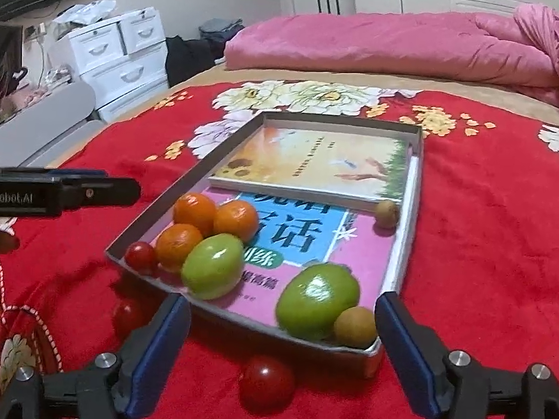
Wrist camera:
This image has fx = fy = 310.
> If the green fruit at [214, 266] is pushed straight away from the small brown fruit at [356, 329], which way does the green fruit at [214, 266] slide in the image, right or left?
left
> Sweeping a ruler's edge top-to-bottom across the picture, which object does it meet first, the green fruit at [214, 266] or the small brown fruit at [356, 329]?
the green fruit
